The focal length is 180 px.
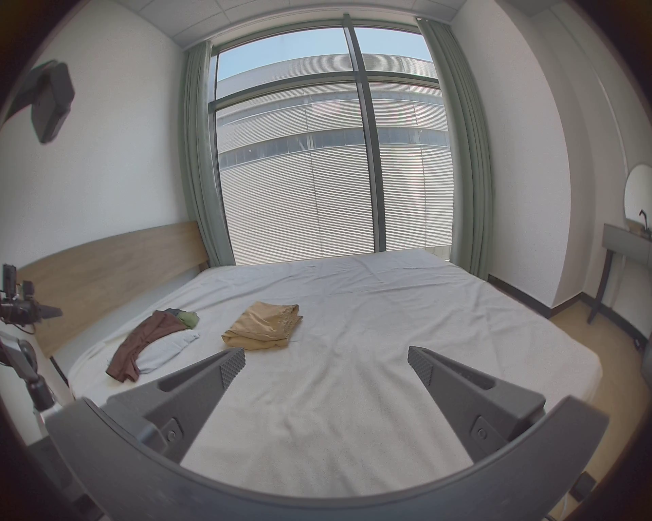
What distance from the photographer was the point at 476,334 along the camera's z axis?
0.407 m

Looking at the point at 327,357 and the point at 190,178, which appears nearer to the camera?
the point at 327,357

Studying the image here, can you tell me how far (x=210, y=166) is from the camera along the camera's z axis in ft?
4.082

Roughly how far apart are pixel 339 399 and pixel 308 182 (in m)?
1.472

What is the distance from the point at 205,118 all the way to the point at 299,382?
2008 millimetres

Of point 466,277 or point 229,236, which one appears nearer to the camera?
point 466,277

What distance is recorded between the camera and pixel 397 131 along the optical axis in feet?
3.949

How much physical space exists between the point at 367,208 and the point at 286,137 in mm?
939

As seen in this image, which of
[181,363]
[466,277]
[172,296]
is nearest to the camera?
[181,363]

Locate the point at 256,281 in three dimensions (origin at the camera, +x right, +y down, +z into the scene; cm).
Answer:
(-43.9, 13.0, 107.8)

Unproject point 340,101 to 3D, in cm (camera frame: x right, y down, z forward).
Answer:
(12.8, -140.6, 121.2)

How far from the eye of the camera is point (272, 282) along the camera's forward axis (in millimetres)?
1043

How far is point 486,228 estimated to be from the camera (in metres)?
1.197

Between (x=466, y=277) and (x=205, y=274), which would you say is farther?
(x=205, y=274)

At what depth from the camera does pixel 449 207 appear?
1.343m

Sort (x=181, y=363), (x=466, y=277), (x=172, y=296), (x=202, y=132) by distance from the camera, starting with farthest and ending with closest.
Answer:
(x=202, y=132), (x=172, y=296), (x=466, y=277), (x=181, y=363)

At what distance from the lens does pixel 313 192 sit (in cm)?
143.9

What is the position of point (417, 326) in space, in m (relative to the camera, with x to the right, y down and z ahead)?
(0.297, 0.212, 0.512)

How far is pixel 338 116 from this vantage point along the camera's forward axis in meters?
1.258

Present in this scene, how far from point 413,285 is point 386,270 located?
0.778ft

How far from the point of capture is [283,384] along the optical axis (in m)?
0.380

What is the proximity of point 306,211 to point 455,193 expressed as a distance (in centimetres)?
130.9

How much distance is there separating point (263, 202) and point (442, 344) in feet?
5.124
